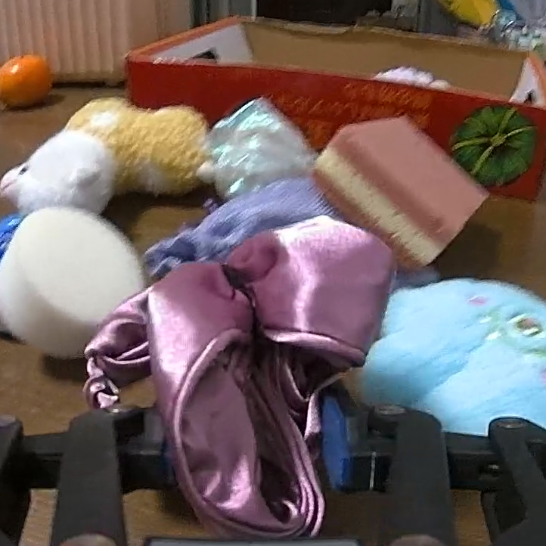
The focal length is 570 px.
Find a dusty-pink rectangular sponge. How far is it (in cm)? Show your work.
Position in the image: (382, 172)
Edge pixels: (336, 133), (454, 237)
Span in the image = sqrt((454 - 336)**2 + (237 - 133)**2) = 157 px
True span ~ 7.0 cm
Distance = focal length * true span / span in the image = 570 * 7.0 / 157 = 25.4 cm
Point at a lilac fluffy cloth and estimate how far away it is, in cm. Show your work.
Position in the image: (281, 203)
Edge pixels: (144, 258), (322, 195)
Span in the image = sqrt((322 - 144)**2 + (258 - 195)**2) = 189 px
True span ~ 8.8 cm
Distance = focal length * true span / span in the image = 570 * 8.8 / 189 = 26.5 cm
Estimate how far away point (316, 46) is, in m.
0.584
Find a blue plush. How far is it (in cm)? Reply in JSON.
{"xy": [470, 353], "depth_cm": 18.7}
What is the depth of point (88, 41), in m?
0.577
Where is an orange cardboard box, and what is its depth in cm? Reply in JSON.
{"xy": [495, 121], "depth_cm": 34.2}
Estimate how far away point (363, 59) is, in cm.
57.1
